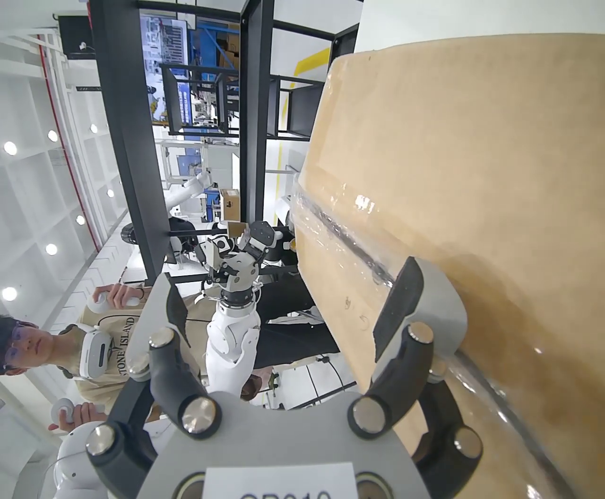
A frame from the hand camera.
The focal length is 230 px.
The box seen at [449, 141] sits 4.2 inches from the camera.
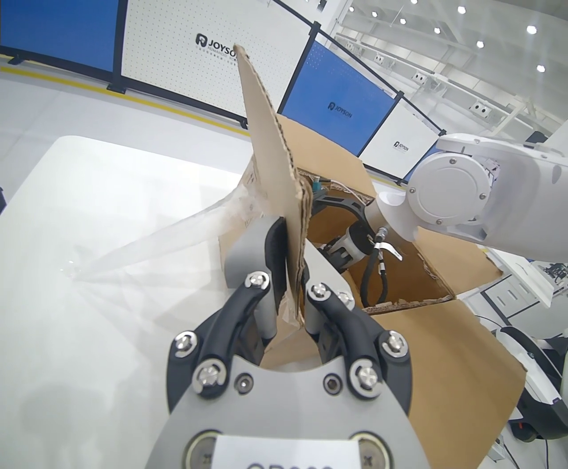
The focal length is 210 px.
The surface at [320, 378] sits 2.3 inches from the camera.
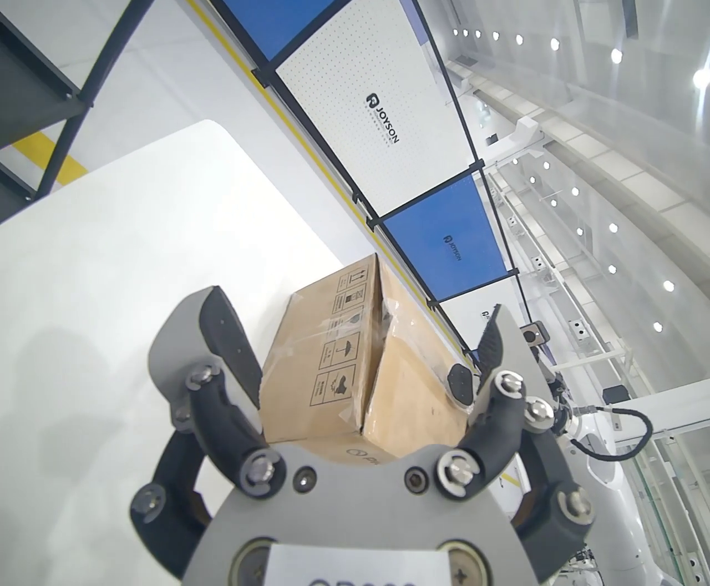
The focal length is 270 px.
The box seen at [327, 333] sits 12.0 inches from the camera.
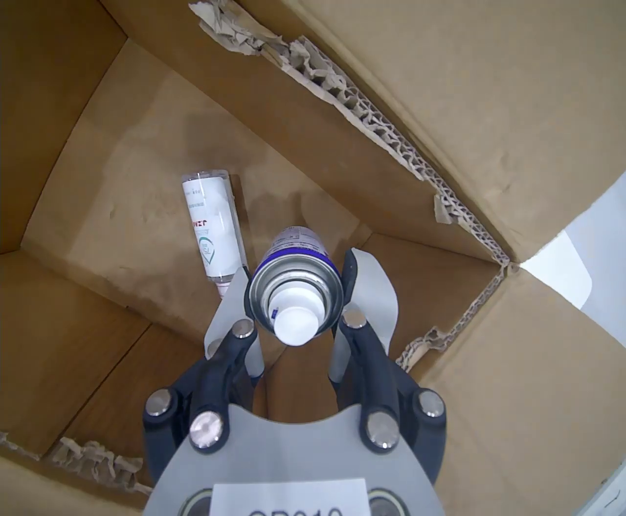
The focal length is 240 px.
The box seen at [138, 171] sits 8.3 inches from the camera.
